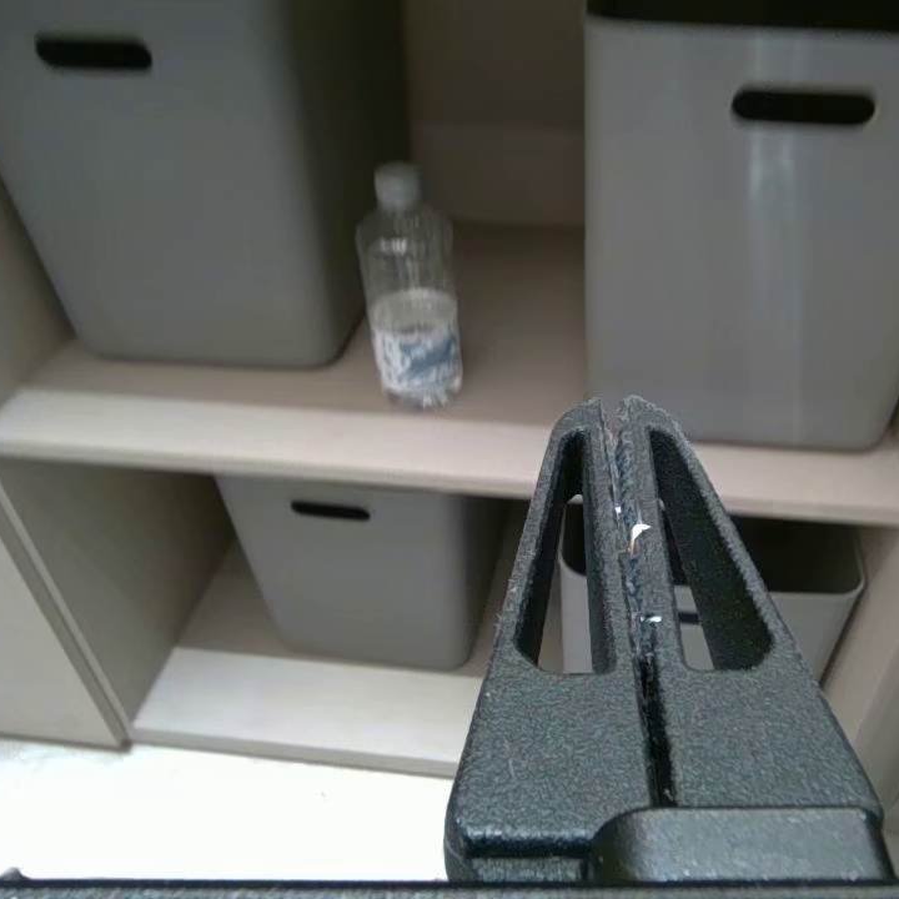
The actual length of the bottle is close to 194 millimetres.
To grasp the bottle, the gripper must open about 66 millimetres.
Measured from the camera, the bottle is 570 millimetres away.
